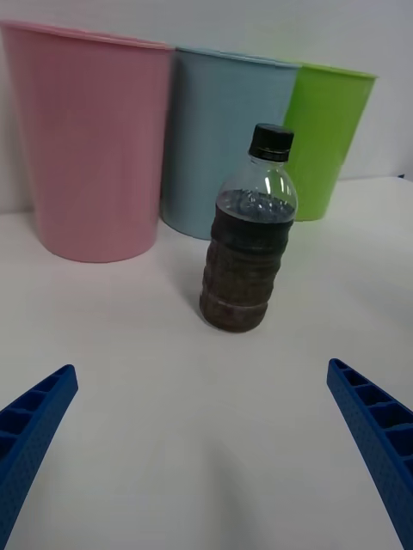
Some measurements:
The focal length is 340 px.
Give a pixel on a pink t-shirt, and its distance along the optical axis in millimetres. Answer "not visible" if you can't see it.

not visible

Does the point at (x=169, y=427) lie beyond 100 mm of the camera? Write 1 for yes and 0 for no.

1

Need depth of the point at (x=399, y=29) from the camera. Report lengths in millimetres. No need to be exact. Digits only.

620

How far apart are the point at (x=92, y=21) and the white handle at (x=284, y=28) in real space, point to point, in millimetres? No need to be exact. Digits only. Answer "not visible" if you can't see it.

not visible

